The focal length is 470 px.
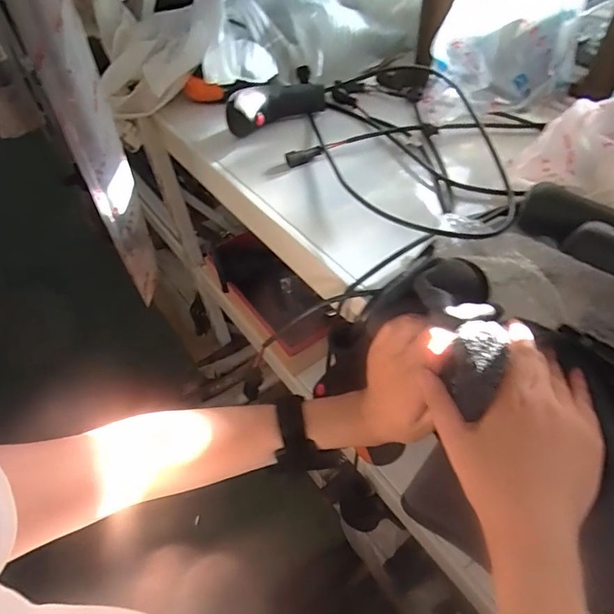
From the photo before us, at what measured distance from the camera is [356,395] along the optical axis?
42.9 cm

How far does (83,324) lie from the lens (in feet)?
7.46

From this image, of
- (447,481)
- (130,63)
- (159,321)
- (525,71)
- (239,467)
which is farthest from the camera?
(159,321)

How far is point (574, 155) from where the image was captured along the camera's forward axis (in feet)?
1.49

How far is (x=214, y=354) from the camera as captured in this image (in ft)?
3.83

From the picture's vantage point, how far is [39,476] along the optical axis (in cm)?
29.7

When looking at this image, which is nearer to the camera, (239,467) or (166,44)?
(239,467)

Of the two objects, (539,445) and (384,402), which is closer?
(539,445)

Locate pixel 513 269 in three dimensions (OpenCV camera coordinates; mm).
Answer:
(167, -31, 381)

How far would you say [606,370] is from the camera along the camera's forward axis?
1.134 ft

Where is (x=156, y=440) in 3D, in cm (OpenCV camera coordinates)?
(-12.4, 11.0, 38.8)

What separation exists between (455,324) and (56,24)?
0.41m

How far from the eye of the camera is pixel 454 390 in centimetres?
32.1

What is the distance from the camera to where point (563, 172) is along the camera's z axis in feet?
1.50

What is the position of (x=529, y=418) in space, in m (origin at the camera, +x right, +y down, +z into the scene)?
(0.139, 0.069, 0.294)

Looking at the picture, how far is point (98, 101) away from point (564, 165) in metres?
0.46

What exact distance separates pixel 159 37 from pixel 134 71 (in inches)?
2.45

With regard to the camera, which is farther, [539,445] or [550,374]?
[550,374]

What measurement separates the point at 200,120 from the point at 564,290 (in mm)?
503

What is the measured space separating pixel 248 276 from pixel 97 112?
0.42 metres

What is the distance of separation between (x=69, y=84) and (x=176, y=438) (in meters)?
0.33

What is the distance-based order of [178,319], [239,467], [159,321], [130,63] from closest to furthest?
[239,467], [130,63], [178,319], [159,321]

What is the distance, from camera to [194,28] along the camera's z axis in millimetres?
584
